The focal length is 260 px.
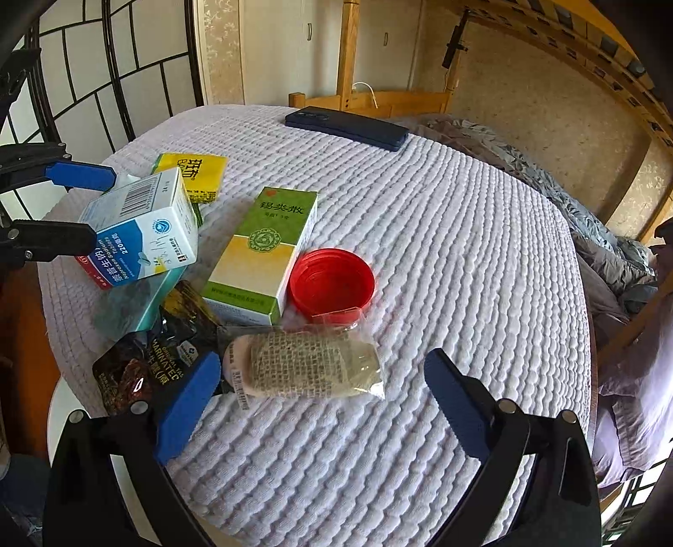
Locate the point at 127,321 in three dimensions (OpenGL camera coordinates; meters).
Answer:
(-0.115, -0.022, -0.117)

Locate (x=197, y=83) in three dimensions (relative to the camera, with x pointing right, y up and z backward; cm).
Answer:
(-65.6, 102.2, -90.5)

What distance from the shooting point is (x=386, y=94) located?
1.187 meters

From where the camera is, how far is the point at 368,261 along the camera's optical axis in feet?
0.551

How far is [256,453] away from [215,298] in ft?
0.259

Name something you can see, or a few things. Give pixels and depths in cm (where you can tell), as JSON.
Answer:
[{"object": "dark phone", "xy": [346, 126], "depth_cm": 27.4}, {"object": "black snack wrapper", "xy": [147, 366], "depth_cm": 10.6}, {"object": "bagged gauze roll", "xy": [306, 364], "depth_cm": 11.0}, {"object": "folding screen", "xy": [105, 71]}, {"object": "green box", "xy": [263, 252], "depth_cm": 13.7}, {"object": "red cap", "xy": [332, 279], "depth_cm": 15.3}]

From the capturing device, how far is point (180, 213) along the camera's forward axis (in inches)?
4.71

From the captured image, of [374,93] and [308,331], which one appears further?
[374,93]

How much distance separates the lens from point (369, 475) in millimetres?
96

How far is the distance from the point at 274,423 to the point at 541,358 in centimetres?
17.8

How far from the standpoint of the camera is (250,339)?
117 millimetres

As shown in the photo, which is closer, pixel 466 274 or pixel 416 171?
pixel 466 274

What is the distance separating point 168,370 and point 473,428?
5.18 inches

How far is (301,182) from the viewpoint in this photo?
0.711 feet

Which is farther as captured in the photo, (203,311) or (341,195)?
(341,195)

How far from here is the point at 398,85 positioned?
1.711 metres

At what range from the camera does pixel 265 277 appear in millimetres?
128

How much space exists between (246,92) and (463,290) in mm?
1542
